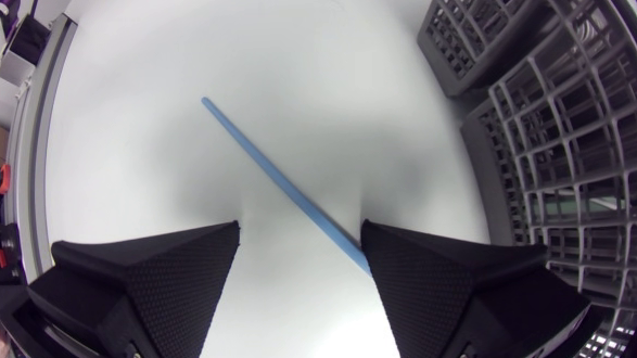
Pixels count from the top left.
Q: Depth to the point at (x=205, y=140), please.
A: 4.4 inches
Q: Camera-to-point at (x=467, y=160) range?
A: 4.1 inches
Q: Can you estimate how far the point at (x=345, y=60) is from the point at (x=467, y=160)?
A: 3.1 inches
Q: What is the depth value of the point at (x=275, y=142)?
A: 4.4 inches
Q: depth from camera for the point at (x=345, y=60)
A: 4.4 inches
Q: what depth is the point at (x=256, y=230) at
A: 4.2 inches
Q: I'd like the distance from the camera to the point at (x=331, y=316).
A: 4.0 inches
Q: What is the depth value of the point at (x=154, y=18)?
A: 4.9 inches
